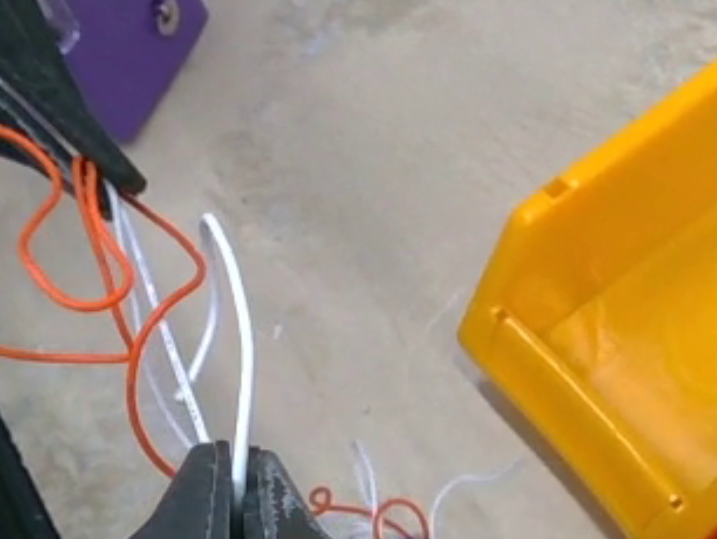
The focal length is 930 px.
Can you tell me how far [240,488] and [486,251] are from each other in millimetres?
315

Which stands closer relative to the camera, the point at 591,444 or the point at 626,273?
the point at 591,444

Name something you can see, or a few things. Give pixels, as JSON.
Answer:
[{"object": "white wire", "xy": [237, 310]}]

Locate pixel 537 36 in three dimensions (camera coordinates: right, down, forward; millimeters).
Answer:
(86, -112, 474)

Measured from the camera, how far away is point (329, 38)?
51.8 centimetres

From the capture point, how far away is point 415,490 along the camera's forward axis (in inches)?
14.97

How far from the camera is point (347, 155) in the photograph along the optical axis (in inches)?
18.68

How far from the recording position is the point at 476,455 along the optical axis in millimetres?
380

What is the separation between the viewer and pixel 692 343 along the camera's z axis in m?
0.374

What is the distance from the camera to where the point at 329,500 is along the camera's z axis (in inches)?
15.33

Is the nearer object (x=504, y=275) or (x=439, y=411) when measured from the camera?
(x=504, y=275)

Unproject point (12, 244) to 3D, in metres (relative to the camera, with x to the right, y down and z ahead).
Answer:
(-0.201, -0.015, 0.521)

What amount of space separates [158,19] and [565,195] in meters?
0.282

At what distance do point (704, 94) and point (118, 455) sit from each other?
11.51 inches

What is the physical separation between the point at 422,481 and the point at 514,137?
0.557ft

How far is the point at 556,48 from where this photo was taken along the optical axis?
0.467m

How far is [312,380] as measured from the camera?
1.377 feet

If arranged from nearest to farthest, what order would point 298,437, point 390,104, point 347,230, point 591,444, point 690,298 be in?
point 591,444 → point 690,298 → point 298,437 → point 347,230 → point 390,104
